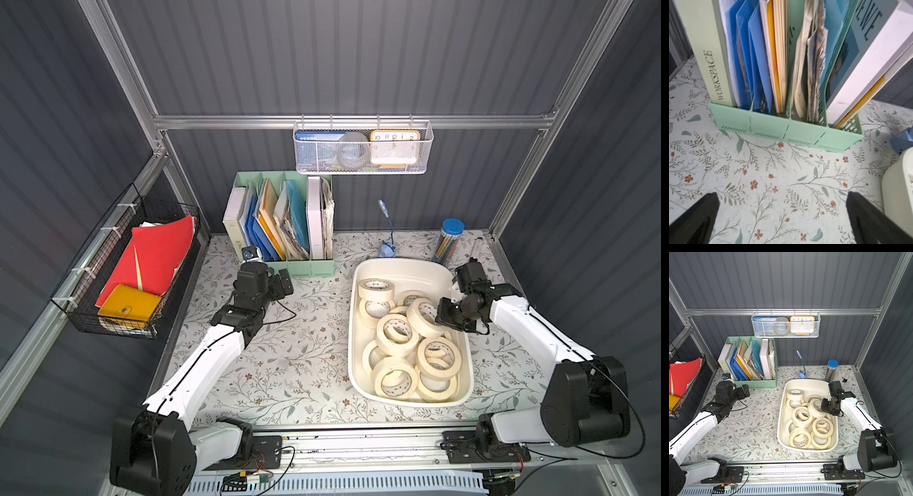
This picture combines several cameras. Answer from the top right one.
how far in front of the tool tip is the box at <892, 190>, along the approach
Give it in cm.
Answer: 12.7 cm
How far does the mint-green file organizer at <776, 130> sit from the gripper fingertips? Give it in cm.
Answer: 21.4 cm
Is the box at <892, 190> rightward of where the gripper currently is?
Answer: yep
